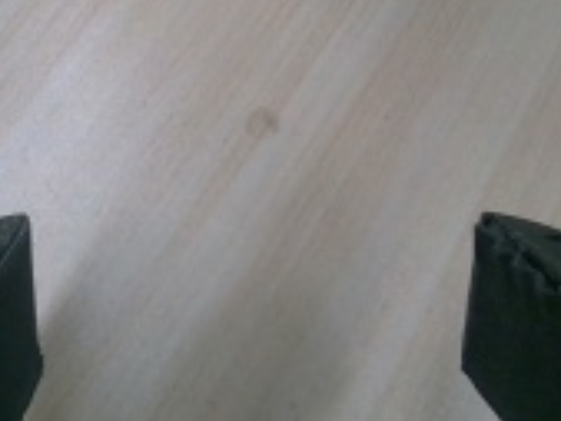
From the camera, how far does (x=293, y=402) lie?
0.123m

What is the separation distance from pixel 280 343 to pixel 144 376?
24 millimetres

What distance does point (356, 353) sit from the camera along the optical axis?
0.419ft

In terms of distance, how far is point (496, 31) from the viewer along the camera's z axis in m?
0.156

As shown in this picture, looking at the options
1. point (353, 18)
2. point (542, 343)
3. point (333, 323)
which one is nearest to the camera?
point (542, 343)

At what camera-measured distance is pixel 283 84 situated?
0.461 ft

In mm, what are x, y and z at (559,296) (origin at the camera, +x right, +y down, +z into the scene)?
(29, 9, 81)

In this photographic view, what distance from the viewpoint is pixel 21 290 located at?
0.292ft

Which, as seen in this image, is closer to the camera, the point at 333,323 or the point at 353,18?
the point at 333,323

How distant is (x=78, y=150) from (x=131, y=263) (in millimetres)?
23

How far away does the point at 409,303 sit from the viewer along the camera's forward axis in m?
0.133

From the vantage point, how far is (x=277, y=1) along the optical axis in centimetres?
14.6

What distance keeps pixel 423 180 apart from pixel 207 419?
0.060 meters

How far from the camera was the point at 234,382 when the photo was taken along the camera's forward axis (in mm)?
121

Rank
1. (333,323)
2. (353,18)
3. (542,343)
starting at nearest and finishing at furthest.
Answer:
1. (542,343)
2. (333,323)
3. (353,18)

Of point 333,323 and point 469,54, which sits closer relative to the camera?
point 333,323

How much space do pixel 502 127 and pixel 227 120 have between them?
2.15 inches

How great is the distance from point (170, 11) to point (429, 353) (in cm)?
8.0

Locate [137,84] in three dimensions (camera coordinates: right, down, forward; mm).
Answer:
(-27, -24, 134)

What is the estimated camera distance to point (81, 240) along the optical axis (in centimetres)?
12.3

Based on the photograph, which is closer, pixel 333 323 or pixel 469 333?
pixel 469 333

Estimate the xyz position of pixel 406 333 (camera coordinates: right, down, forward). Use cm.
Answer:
(2.2, 2.2, 13.1)
